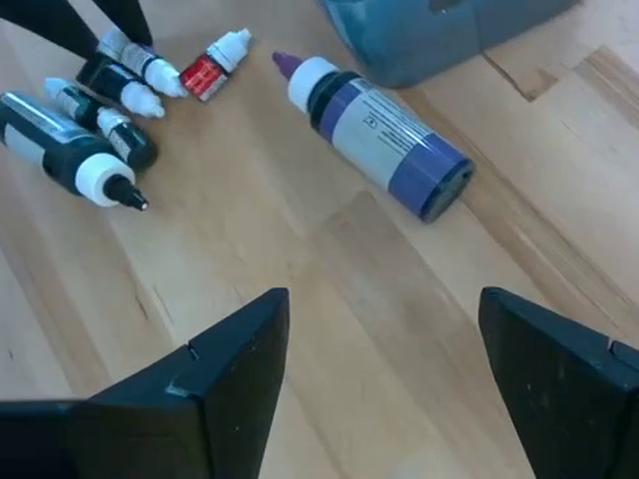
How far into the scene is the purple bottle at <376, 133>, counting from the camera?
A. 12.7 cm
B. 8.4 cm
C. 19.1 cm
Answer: C
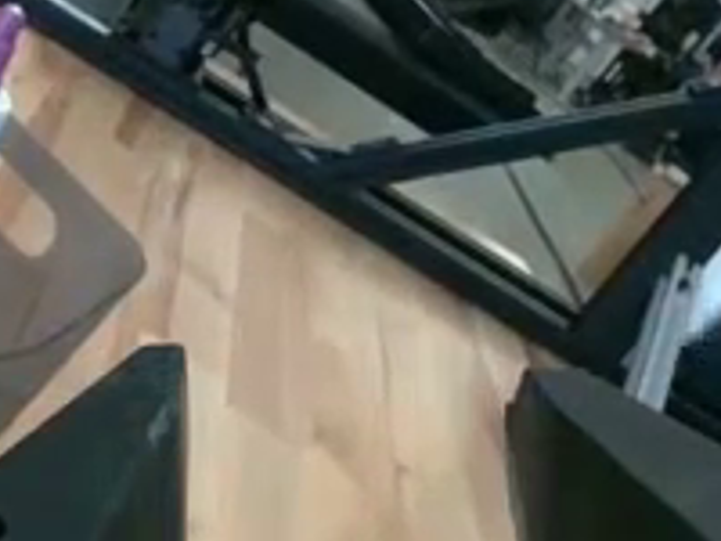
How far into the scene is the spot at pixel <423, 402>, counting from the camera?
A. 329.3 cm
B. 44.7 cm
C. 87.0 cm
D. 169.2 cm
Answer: B
